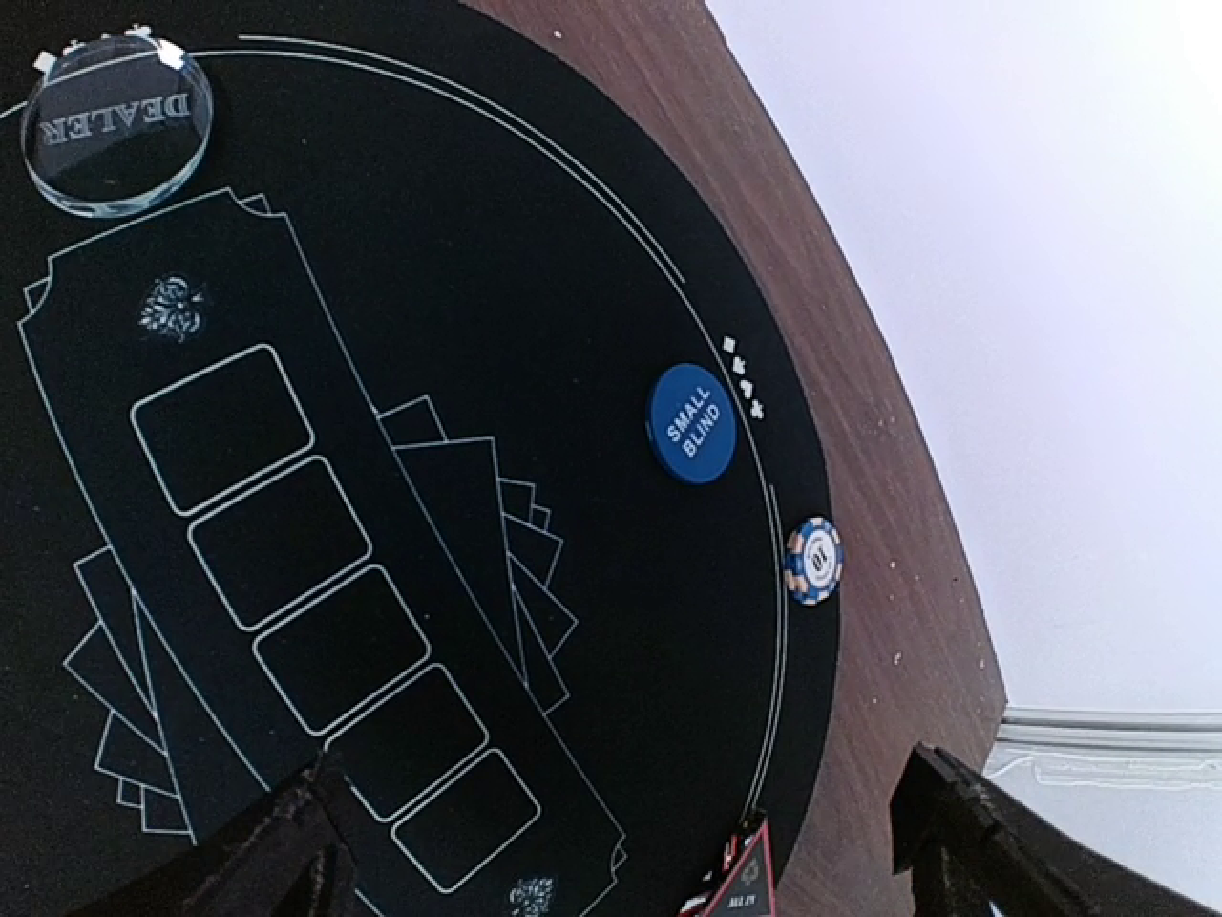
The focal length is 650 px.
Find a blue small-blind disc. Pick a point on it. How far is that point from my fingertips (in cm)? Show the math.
Where the fingertips would meet: pixel (631, 801), depth ≈ 9.2 cm
Blue small-blind disc: pixel (694, 425), depth ≈ 26.0 cm
Forward = object depth - fingertip depth = 26.0 - 9.2 = 16.8 cm
Right of the fingertips ≈ 2.8 cm
Down from the fingertips ≈ -6.6 cm
Total distance = sqrt(forward^2 + right^2 + down^2) = sqrt(16.8^2 + 2.8^2 + (-6.6)^2) = 18.3 cm
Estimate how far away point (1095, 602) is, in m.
0.40
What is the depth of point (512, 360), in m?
0.21
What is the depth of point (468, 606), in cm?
19.4
